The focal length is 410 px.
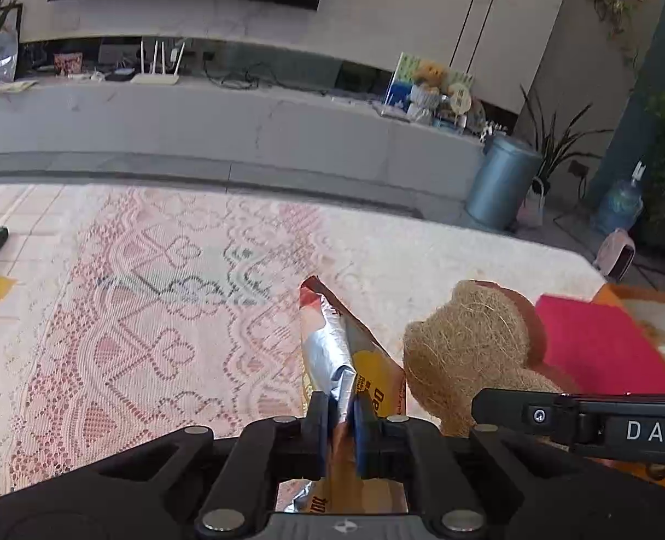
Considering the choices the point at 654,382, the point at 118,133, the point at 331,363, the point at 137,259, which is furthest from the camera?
the point at 118,133

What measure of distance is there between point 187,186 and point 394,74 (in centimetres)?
107.4

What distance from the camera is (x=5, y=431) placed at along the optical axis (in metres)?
0.202

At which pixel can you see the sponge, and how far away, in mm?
[469, 346], 182 mm

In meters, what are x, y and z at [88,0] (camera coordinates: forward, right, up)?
(1.269, -1.081, 1.226)

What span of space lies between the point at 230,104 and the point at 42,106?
0.834 meters

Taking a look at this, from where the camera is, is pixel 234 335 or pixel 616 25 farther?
pixel 616 25

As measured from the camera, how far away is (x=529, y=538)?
1.88 inches

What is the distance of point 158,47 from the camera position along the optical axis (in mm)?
1474

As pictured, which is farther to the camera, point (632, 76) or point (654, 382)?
point (632, 76)

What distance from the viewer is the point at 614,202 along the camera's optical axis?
7.018 feet

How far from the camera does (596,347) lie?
9.66 inches

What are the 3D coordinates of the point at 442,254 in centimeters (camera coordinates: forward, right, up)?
(54.3, 14.9, 2.2)

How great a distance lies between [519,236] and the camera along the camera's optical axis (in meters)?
1.771

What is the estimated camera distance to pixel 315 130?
5.309ft

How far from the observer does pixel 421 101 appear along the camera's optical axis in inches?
67.81

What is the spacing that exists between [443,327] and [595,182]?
2.708 m

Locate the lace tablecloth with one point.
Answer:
(152,311)

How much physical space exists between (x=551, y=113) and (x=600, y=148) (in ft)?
1.627
